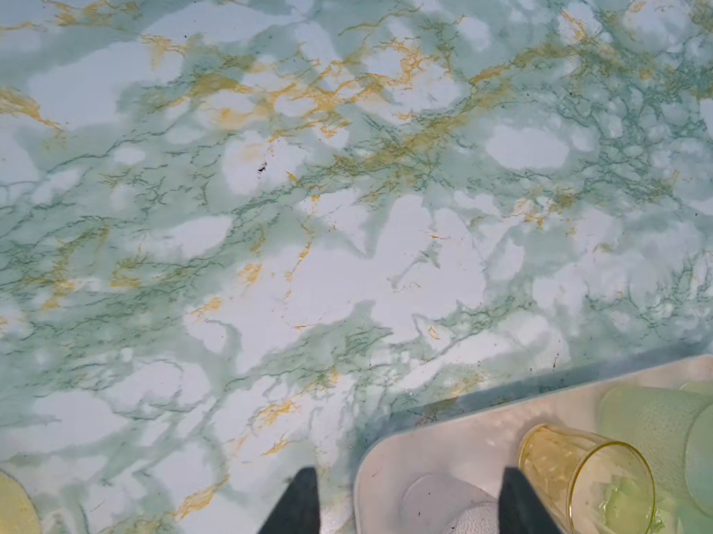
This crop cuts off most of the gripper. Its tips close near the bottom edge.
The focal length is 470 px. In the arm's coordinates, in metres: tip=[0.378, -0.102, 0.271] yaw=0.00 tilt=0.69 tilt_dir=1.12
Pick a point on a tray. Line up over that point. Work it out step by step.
Tray: at (468, 447)
Where the gripper would land: (277, 355)
Offset right in the image ≈ 0.149 m
Offset up in the image ≈ -0.073 m
Image right, in the arm's axes = (cos(yaw), sin(yaw)) = (cos(0.00), sin(0.00)) = (1.000, 0.000)
Image up, in the arm's axes = (-sin(yaw), cos(yaw)) = (0.000, 1.000)
Move = offset right × image right + offset up × image up = 0.149 × (1.000, 0.000) + (-0.073) × (0.000, 1.000) = (0.149, -0.073) m
Goal = tip + move = (0.378, -0.102) + (0.149, -0.073) = (0.527, -0.175) m
Length of the move = √(0.149² + (-0.073)²) = 0.166 m
Lined up already (within 0.02 m)? 0.166 ≥ 0.02, so no
